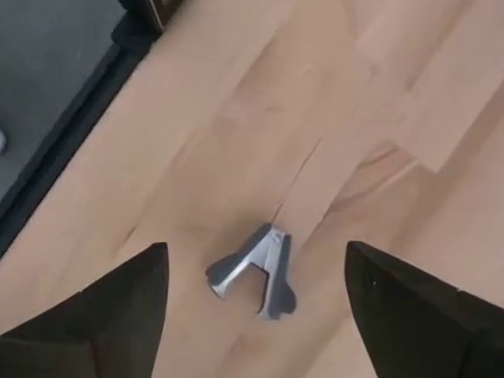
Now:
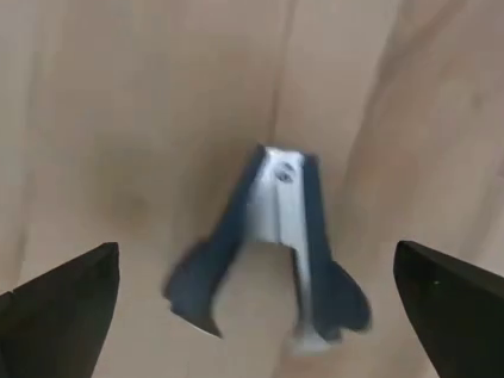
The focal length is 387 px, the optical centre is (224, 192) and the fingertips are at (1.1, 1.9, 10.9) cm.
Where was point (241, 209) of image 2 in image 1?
[252, 247]
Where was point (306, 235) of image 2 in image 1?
[276, 268]
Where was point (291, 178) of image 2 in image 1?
[277, 241]
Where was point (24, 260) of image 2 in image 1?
[129, 238]
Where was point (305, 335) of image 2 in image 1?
[262, 313]
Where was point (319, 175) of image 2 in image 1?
[290, 244]
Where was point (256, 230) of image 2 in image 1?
[255, 259]
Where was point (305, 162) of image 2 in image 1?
[285, 237]
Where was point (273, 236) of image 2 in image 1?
[261, 264]
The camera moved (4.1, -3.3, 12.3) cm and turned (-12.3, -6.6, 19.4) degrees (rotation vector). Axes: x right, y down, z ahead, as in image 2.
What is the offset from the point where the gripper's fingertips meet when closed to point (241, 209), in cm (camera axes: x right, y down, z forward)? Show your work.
Match in image 1: (252, 247)
Lens distortion: small
Without the rotation = (252, 247) rotated by (12.3, 6.6, -19.4) degrees = (299, 145)
Shift in y = 145 - 209 = -64 px
Pixels from centre = 145 - 192 = -47 px
Depth = (focal length × move down - pixels from centre × move ahead) / shift = (387 × (-3.3) - (-47) × 12.3) / (-64) = (-1277.1 - (-578.1)) / (-64) = -699 / (-64) = 10.9 cm
Right of the camera = (x - centre x) × depth / focal length = (241 - 224) × 10.9 / 387 = 0.5 cm
Down from the camera = (y - centre y) × depth / focal length = (209 - 192) × 10.9 / 387 = 0.5 cm
From the fingertips = (right, down, depth) - fingertips = (0.5, 0.5, 10.9) - (1.1, 1.9, 10.9) = (-0.6, -1.4, 0.0) cm
Between the fingers? maybe
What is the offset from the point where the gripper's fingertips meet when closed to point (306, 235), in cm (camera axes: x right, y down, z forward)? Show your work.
Match in image 1: (276, 268)
Lens distortion: small
Without the rotation = (276, 268) rotated by (12.3, 6.6, -19.4) degrees = (329, 157)
Shift in y = 157 - 235 = -78 px
Pixels from centre = 157 - 192 = -35 px
Depth = (focal length × move down - pixels from centre × move ahead) / shift = (387 × (-3.3) - (-35) × 12.3) / (-78) = (-1277.1 - (-430.5)) / (-78) = -846.6 / (-78) = 10.9 cm
Right of the camera = (x - centre x) × depth / focal length = (306 - 224) × 10.9 / 387 = 2.3 cm
Down from the camera = (y - centre y) × depth / focal length = (235 - 192) × 10.9 / 387 = 1.2 cm
From the fingertips = (right, down, depth) - fingertips = (2.3, 1.2, 10.9) - (1.1, 1.9, 10.9) = (1.2, -0.7, 0.0) cm
Between the fingers? yes
